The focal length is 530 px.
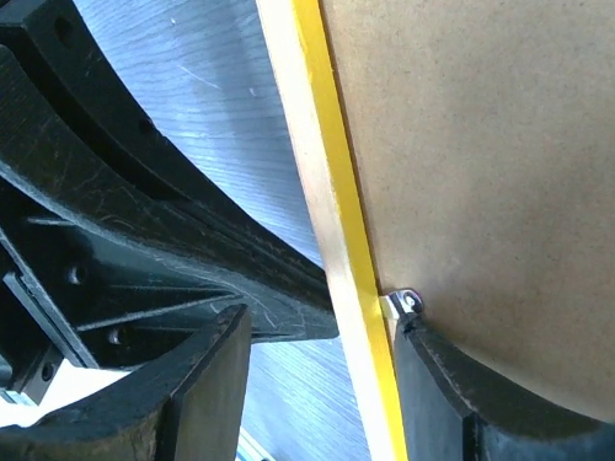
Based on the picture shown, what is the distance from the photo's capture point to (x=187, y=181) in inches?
6.24

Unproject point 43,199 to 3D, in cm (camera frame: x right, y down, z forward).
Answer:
(-6.0, -0.7, 12.4)

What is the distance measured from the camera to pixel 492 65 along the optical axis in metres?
0.09

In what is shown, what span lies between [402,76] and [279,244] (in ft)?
0.23

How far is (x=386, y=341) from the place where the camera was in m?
0.16

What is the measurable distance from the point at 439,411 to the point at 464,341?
0.05 m

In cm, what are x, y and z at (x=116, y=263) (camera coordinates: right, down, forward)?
(-5.6, 1.0, 15.8)

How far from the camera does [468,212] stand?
11.3cm

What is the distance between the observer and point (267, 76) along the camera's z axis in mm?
177

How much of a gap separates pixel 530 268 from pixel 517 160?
0.076 feet

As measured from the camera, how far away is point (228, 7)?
0.590ft

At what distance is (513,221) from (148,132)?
105 mm

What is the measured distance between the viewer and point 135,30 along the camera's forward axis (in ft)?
0.84

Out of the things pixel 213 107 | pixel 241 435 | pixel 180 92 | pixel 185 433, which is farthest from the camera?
pixel 241 435

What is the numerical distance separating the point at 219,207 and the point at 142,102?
16.2cm

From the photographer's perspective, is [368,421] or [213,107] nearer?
[368,421]

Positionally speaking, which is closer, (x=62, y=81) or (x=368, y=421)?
(x=62, y=81)

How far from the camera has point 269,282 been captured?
0.16 metres

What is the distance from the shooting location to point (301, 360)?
26.3cm

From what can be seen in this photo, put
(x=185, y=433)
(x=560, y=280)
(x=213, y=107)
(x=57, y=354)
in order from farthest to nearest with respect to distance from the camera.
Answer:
(x=213, y=107), (x=57, y=354), (x=560, y=280), (x=185, y=433)

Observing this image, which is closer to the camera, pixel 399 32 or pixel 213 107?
pixel 399 32

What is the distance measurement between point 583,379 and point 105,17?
28.1cm

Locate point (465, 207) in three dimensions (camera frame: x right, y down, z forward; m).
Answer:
(0.034, -0.005, 0.112)
